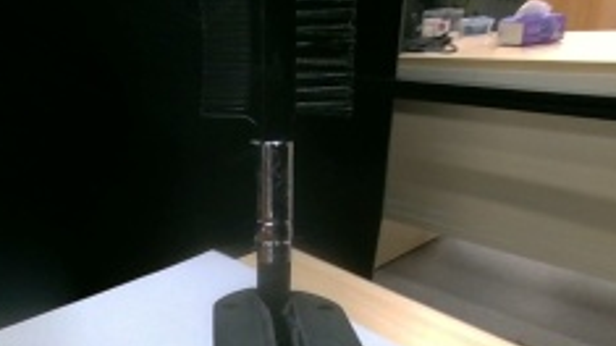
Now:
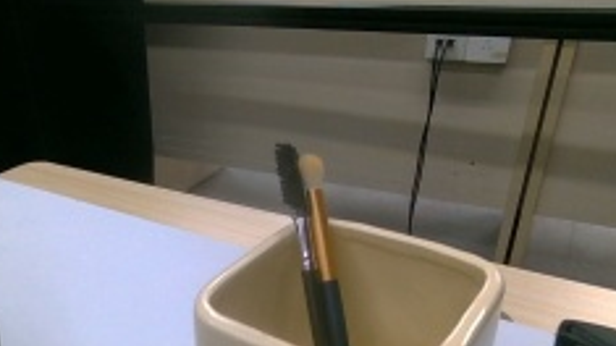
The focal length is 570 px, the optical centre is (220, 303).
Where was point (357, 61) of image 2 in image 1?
out of view
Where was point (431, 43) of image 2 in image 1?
out of view
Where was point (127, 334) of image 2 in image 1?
out of view
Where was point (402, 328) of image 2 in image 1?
out of view
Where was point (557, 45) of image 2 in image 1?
out of view
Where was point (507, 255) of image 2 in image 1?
out of view
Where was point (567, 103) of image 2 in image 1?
out of view
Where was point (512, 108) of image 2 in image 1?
out of view
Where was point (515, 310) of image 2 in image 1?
out of view
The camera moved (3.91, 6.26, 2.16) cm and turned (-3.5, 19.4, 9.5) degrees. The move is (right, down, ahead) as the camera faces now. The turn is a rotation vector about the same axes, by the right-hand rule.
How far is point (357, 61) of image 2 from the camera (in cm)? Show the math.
In image 1: out of view, so can't triangulate
Estimated depth ≈ 136.3 cm
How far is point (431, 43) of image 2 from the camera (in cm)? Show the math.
In image 1: out of view, so can't triangulate
Estimated depth ≈ 124.5 cm
